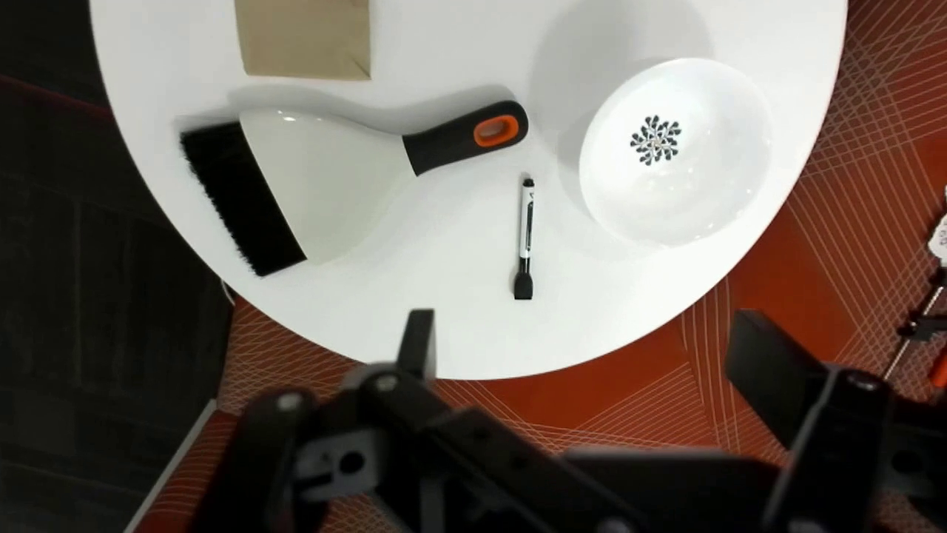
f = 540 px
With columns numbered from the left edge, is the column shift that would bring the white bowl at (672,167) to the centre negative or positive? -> Negative.
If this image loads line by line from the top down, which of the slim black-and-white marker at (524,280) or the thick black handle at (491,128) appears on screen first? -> The thick black handle.
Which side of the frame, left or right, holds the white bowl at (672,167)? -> Right.
